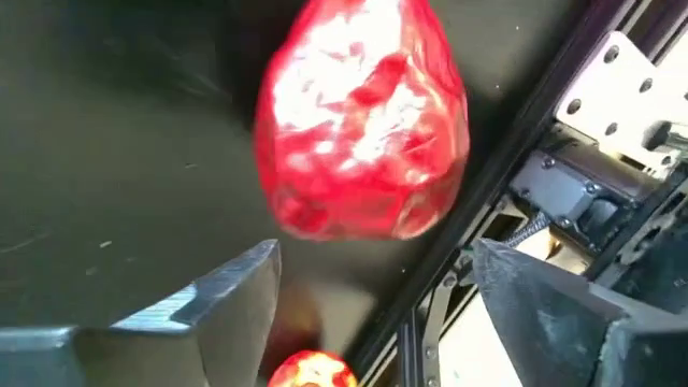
In the wrist camera, up or down from the end effector centerline, how far is the glossy red pepper seen at (360, 117)? Up 4.2 centimeters.
For alignment with the glossy red pepper seen at (360, 117), what lateral step should the arm take? Left 0.8 centimeters.
